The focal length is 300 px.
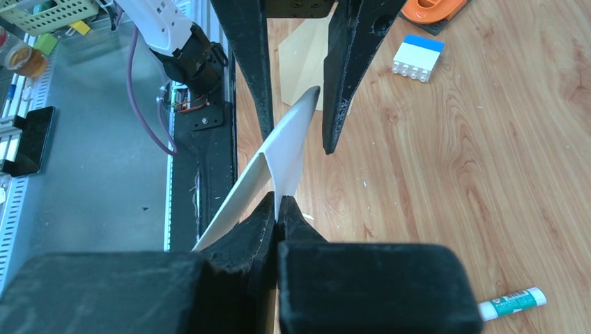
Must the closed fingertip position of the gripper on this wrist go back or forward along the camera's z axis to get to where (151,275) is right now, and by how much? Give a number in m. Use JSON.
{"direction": "back", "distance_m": 0.117}

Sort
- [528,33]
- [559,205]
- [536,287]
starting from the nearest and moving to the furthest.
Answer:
1. [536,287]
2. [559,205]
3. [528,33]

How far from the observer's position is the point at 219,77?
585 mm

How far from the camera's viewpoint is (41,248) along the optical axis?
1.862 ft

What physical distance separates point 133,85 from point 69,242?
345 millimetres

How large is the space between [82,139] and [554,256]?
84.9 centimetres

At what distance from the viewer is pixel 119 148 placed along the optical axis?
0.60 meters

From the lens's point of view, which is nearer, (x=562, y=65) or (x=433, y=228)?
(x=433, y=228)

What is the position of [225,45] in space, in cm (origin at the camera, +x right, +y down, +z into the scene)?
(-14.4, -25.8, 64.1)

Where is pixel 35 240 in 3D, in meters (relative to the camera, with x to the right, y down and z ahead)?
(-0.500, 0.146, 0.576)

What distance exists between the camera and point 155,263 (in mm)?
33

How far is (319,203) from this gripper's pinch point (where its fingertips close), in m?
0.33

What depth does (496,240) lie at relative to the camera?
40.4 centimetres

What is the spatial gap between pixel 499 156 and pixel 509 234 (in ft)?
0.37

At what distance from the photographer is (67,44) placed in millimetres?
763

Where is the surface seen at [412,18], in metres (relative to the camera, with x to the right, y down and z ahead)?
(0.212, -0.260, 0.524)

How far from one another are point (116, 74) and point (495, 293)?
2.698ft

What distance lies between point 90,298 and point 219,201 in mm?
499

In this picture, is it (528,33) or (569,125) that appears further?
(528,33)

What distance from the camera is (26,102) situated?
721 millimetres

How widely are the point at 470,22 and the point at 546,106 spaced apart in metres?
0.19

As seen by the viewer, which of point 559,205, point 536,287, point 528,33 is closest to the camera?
point 536,287

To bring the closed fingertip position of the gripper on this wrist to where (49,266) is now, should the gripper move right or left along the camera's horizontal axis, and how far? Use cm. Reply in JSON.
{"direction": "left", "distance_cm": 2.1}

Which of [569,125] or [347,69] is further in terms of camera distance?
[569,125]

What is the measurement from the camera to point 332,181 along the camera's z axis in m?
0.48

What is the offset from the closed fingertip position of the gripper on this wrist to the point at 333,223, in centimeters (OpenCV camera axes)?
(6.9, 7.2, 31.2)

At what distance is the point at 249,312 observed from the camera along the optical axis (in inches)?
2.40
